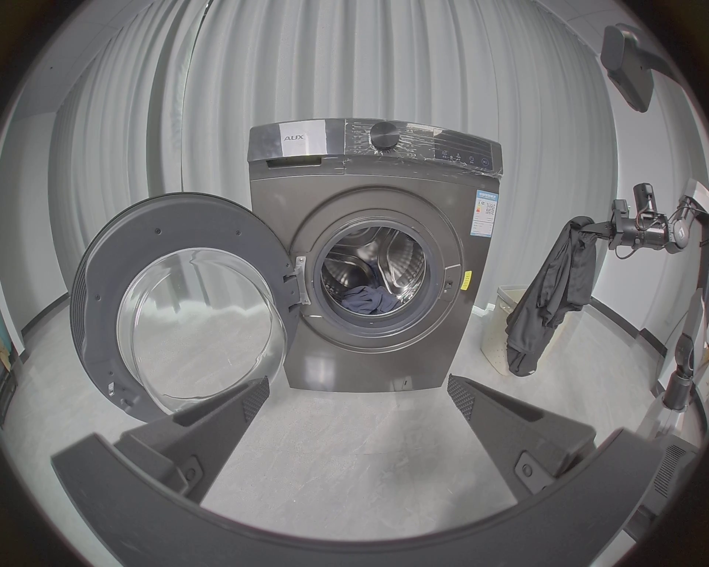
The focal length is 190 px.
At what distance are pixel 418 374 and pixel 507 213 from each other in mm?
1039

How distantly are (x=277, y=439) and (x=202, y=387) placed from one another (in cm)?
36.3

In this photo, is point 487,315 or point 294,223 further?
point 487,315

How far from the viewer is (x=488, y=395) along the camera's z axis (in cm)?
6.3

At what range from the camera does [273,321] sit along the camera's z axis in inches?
13.23

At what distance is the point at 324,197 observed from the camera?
387 millimetres

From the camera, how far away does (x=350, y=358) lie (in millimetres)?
581

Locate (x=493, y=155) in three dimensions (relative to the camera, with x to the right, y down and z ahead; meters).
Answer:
(0.325, -0.299, 0.333)

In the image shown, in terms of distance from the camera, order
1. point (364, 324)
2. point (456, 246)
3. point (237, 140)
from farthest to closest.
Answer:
point (237, 140) > point (364, 324) > point (456, 246)

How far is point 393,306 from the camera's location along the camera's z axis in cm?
61.6

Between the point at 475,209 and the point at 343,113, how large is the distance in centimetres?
77.9

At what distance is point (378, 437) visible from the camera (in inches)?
20.32

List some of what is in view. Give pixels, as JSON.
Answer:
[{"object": "open door", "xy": [178, 303]}]

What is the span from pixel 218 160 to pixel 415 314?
117.2 centimetres

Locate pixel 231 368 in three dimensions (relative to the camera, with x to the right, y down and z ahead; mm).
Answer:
(-253, 177, 334)

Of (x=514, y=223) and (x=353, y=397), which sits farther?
(x=514, y=223)

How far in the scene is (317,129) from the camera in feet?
1.06

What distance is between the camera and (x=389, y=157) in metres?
0.35
